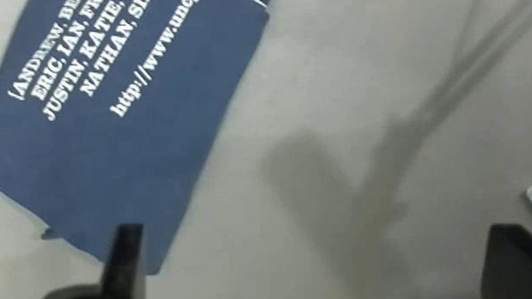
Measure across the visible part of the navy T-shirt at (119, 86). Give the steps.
Actual size: about 17.1 cm
Opposite edges: (10, 39), (216, 128)
Apparent size = sqrt((216 - 10)^2 + (128 - 39)^2) = 224 px
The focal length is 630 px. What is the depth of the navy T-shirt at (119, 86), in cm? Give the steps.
Depth = focal length * actual size / apparent size = 630 * 17.1 / 224 = 48.1 cm
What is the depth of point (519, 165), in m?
0.618
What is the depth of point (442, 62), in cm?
56.5
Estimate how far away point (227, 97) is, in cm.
49.6
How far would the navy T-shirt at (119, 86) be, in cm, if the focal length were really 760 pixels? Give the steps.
Depth = focal length * actual size / apparent size = 760 * 17.1 / 224 = 58.0 cm
